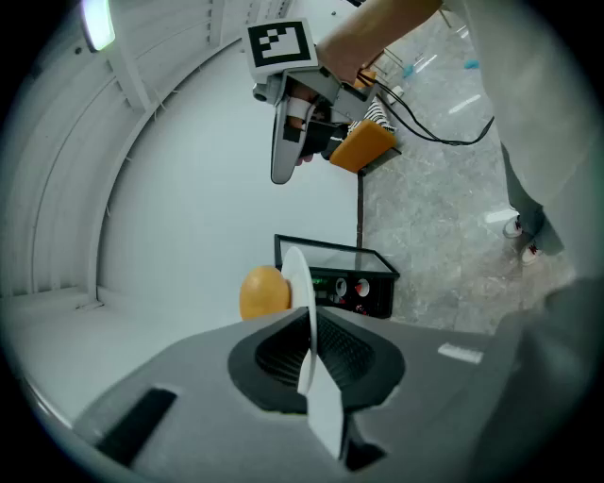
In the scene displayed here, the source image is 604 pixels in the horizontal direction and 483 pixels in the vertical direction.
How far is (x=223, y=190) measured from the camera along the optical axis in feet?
3.603

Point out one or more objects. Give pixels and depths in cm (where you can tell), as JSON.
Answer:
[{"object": "orange", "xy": [262, 292], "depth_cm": 14.9}, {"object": "plate", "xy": [300, 282]}]

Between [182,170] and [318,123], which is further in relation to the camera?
[182,170]

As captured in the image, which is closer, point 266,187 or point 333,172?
point 266,187

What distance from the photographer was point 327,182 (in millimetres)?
1490

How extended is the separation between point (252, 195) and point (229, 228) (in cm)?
34.9

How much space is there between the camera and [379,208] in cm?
140.0

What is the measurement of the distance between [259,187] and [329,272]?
949 mm

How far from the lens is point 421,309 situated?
33.10 inches

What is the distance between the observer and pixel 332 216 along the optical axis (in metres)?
1.469

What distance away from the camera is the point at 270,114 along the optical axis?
1334mm

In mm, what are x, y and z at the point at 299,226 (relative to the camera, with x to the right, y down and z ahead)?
(-40, -121, 1318)

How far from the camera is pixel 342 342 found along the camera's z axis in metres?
0.071

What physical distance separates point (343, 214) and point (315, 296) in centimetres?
92.3

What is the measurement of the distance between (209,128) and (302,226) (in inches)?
55.78

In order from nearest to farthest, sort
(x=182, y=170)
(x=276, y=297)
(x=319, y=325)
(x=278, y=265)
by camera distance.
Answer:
(x=319, y=325) < (x=276, y=297) < (x=278, y=265) < (x=182, y=170)

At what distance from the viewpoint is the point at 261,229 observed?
1.189 metres

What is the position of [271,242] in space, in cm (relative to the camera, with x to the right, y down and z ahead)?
(-28.1, 2.7, 120.8)
